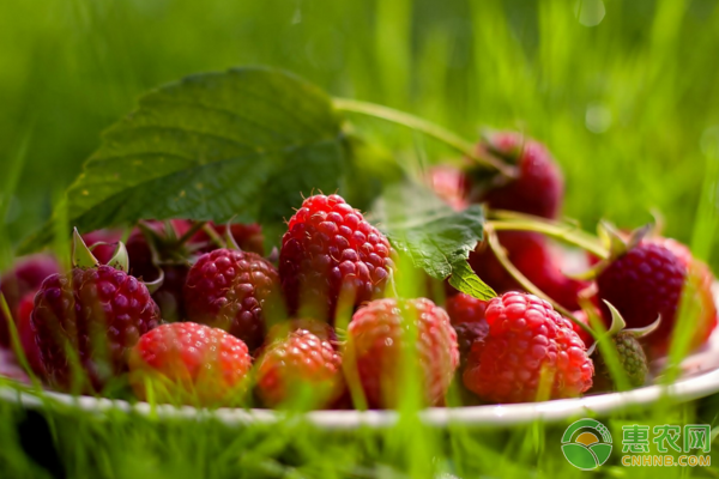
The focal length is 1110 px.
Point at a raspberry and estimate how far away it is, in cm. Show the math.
Location: (527, 353)
Endpoints: (472, 346), (591, 363)
Size in pixels = sqrt((591 - 472)^2 + (363 - 346)^2) = 120 px
Real size: about 2.0 cm
Distance from the camera = focal length * real size / size in pixels = 1110 * 2.0 / 120 = 18.5 cm
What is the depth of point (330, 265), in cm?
18.8
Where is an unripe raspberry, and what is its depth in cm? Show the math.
Location: (191, 365)
Endpoints: (130, 359), (248, 370)
Size in pixels = sqrt((248 - 130)^2 + (370 - 359)^2) = 119 px
Real size: about 1.9 cm
Distance from the camera = focal length * real size / size in pixels = 1110 * 1.9 / 119 = 17.7 cm
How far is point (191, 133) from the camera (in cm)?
22.8
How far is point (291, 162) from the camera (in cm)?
23.8
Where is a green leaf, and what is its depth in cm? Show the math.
Location: (212, 155)
Endpoints: (25, 243), (339, 121)
Size in pixels = sqrt((339 - 25)^2 + (243 - 121)^2) = 337 px
Real size: about 6.9 cm
Distance from the camera = focal length * real size / size in pixels = 1110 * 6.9 / 337 = 22.7 cm
